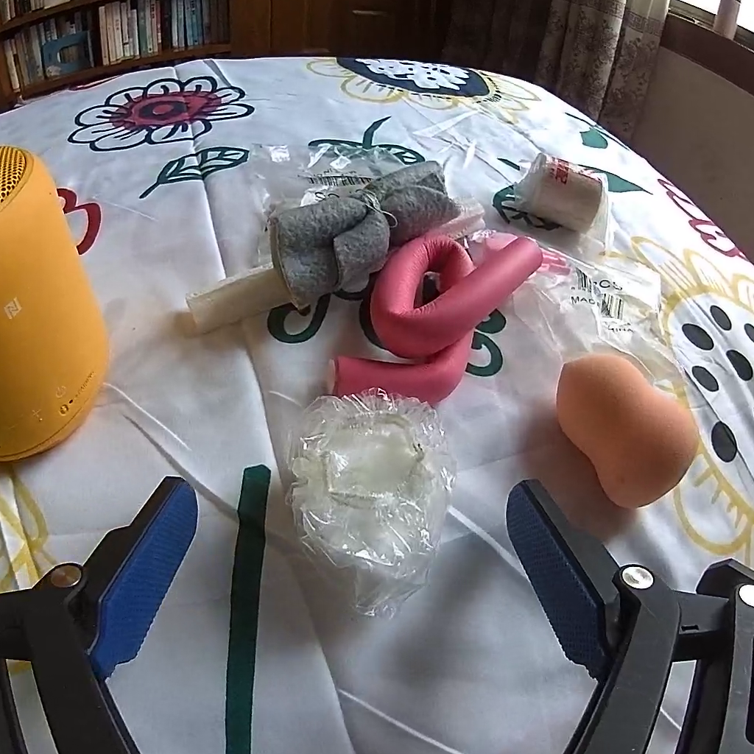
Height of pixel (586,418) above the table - 0.018 metres
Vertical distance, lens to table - 0.124 metres
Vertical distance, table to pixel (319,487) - 0.031 metres
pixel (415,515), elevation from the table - 0.024 metres
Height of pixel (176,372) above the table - 0.000 metres
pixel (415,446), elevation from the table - 0.027 metres
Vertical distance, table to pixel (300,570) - 0.000 metres
